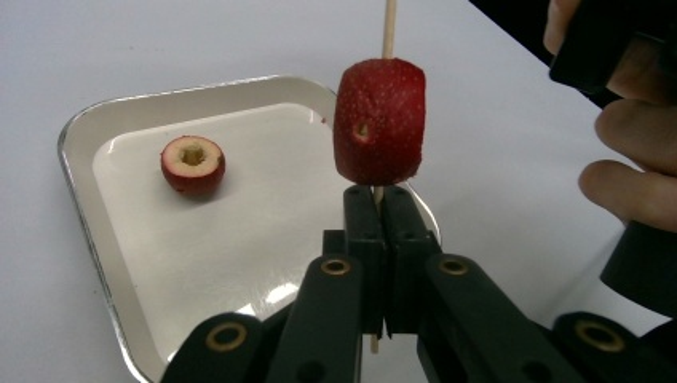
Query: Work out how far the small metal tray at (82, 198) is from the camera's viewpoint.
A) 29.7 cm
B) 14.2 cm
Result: B) 14.2 cm
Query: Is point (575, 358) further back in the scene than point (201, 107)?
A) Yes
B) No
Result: B) No
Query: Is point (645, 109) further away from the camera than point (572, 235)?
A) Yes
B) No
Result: B) No
